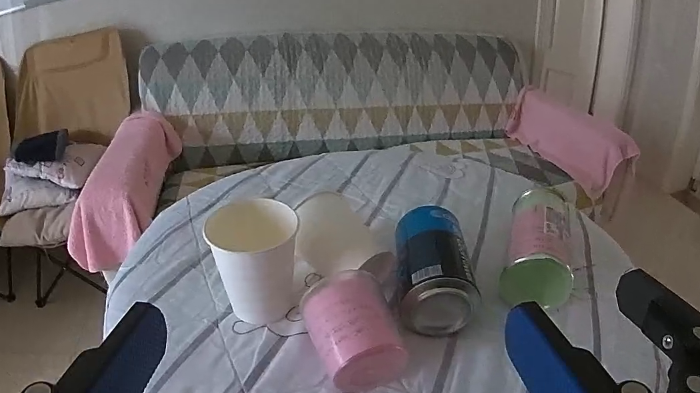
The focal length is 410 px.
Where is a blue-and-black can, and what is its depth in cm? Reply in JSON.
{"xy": [436, 278], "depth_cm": 29.5}
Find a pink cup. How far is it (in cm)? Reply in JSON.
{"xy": [351, 324], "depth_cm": 26.2}
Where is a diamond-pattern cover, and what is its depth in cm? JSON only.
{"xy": [262, 98], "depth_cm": 143.8}
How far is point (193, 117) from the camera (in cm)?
138.5
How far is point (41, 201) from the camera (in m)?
1.11
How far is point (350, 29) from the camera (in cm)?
161.9
